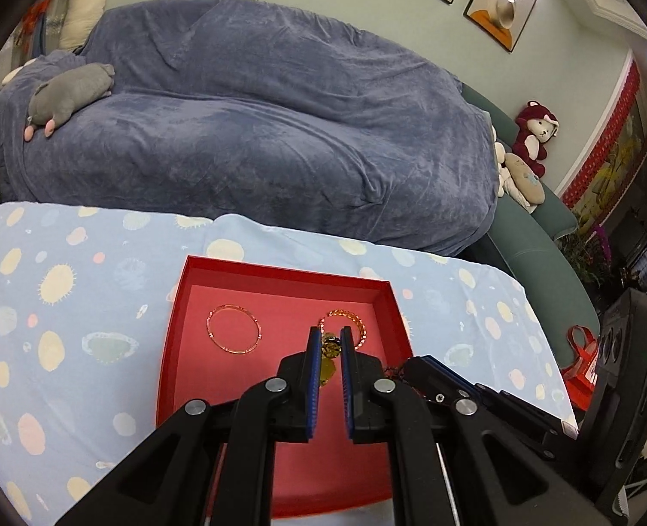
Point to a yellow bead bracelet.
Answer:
(330, 351)

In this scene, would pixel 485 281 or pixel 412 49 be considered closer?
pixel 485 281

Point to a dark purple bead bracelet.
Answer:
[394,371]

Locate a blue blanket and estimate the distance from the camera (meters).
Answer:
(265, 128), 0.742 meters

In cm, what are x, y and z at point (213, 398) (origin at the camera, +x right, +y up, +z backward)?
(-10.4, -12.6, -20.9)

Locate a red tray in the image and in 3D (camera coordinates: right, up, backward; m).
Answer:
(175, 330), at (-0.139, -0.063, -0.215)

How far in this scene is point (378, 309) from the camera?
33.4cm

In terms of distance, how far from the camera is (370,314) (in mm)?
339

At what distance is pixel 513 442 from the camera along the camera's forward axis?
0.044m

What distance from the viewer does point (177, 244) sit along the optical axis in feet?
1.023

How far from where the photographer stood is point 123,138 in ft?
1.805

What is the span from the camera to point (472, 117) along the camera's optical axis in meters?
1.060

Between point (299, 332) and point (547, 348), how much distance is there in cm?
57.5

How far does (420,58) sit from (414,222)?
1014mm

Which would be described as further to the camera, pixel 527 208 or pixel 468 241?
pixel 527 208

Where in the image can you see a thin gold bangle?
(233, 334)

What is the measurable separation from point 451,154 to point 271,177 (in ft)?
2.692

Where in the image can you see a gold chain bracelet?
(359, 326)

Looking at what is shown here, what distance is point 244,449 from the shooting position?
0.164ft

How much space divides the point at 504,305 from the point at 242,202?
0.751 meters

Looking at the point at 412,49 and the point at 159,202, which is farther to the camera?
the point at 412,49

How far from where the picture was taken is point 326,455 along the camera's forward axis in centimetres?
20.4

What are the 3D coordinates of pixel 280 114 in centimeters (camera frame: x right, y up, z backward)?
(-15.6, 53.5, -84.1)
